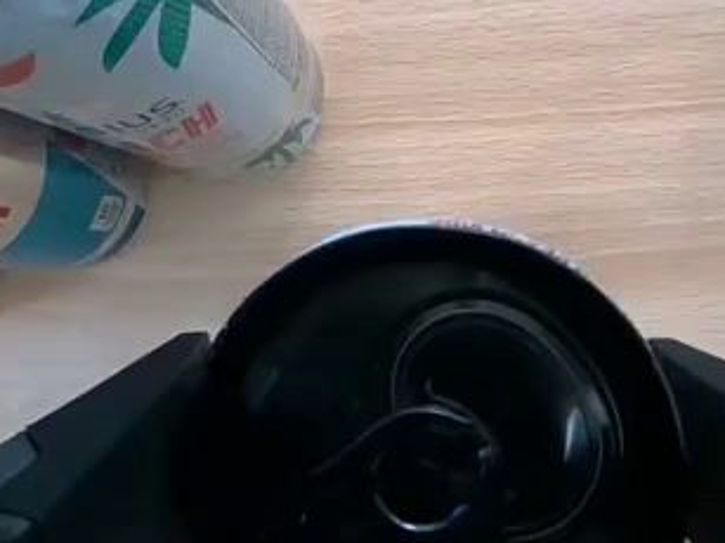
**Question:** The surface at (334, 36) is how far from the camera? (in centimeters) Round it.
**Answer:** 24 cm, roughly.

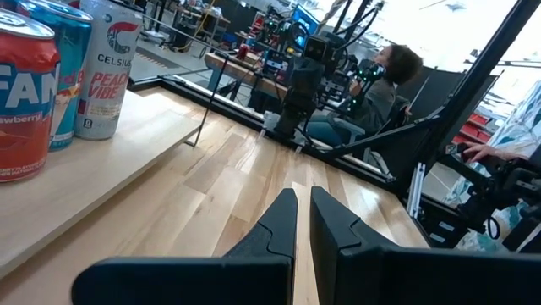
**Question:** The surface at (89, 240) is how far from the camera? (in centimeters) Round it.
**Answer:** 25 cm, roughly.

